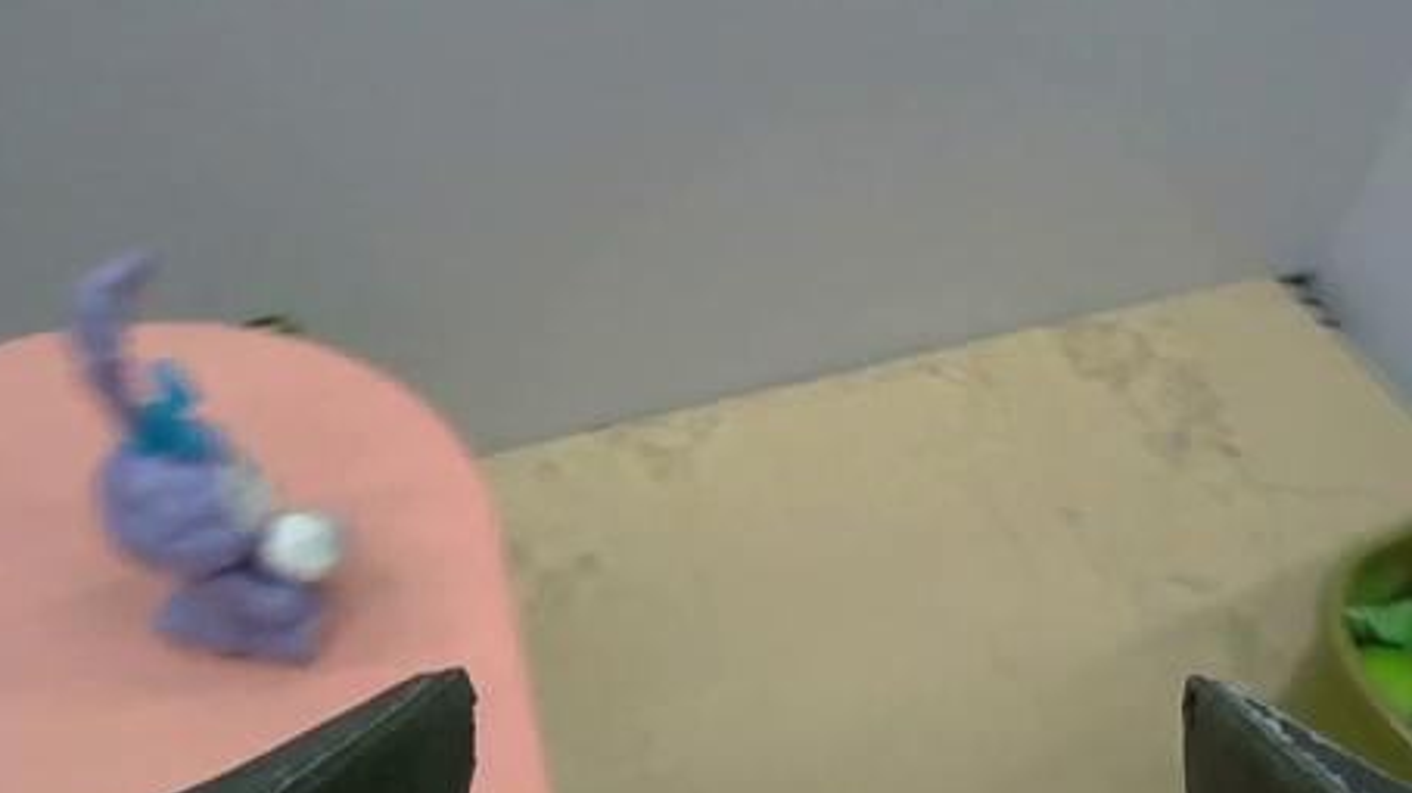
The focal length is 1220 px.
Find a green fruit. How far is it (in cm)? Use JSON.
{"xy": [1404, 682], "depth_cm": 61.9}
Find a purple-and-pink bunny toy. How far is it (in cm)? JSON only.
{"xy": [188, 505], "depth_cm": 23.8}
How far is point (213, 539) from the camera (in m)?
0.24
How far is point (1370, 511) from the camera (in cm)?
89.5
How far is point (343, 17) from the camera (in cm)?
55.1
